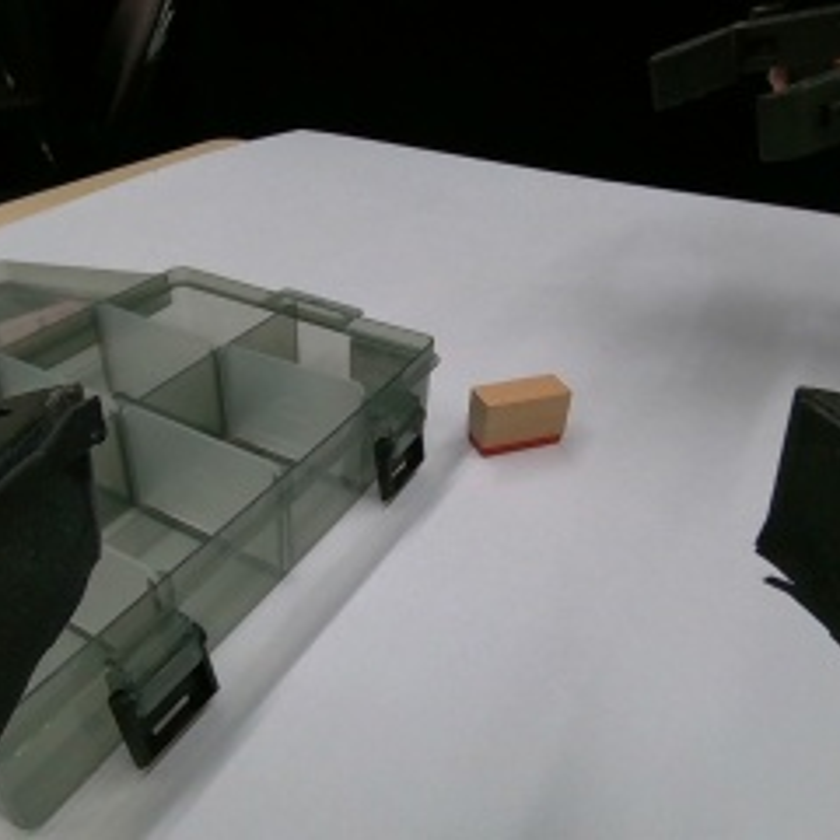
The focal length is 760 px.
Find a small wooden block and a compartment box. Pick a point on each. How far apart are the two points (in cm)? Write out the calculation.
Small wooden block: at (523, 407), depth ~ 28.7 cm
Compartment box: at (257, 386), depth ~ 27.7 cm
Difference across the image ~ 9.9 cm
Depth difference = 28.7 - 27.7 = 1.0 cm
Total distance = sqrt(difference across the image**2 + depth difference**2) = sqrt(9.9**2 + 1.0**2) = 10.0 cm
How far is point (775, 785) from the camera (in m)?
0.185
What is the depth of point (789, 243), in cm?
51.3
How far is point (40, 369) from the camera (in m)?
0.258
